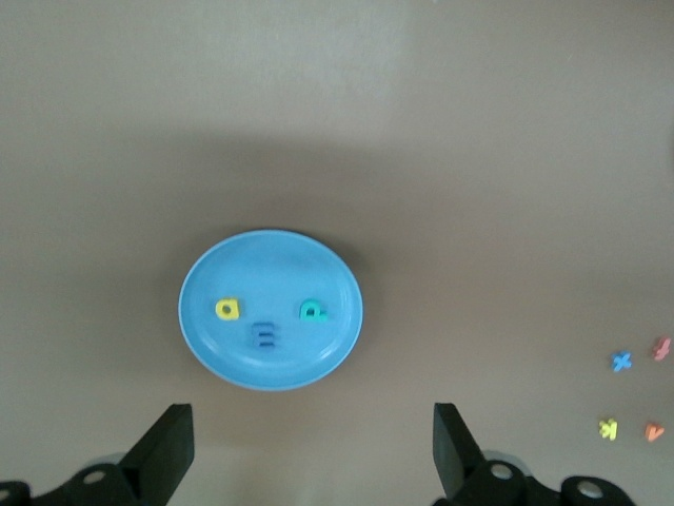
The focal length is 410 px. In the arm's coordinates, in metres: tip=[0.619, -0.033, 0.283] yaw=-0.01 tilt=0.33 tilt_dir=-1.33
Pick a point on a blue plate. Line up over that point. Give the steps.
Blue plate: at (270, 306)
Where the gripper would land: (306, 209)
Error right in the picture ≈ -0.046 m
Error up in the picture ≈ -0.107 m
Picture right, in the arm's axes = (cos(yaw), sin(yaw)) = (cos(-0.01), sin(-0.01)) = (1.000, -0.010)
Picture up, in the arm's axes = (-sin(yaw), cos(yaw)) = (0.010, 1.000)
Move = error right × picture right + error up × picture up = -0.046 × (1.000, -0.010) + (-0.107) × (0.010, 1.000) = (-0.047, -0.107) m
New position = tip + move = (0.619, -0.033) + (-0.047, -0.107) = (0.572, -0.140) m
Distance to move = √((-0.047)² + (-0.107)²) = 0.117 m
Lined up before moving (within 0.02 m)? 0.117 ≥ 0.02, so no
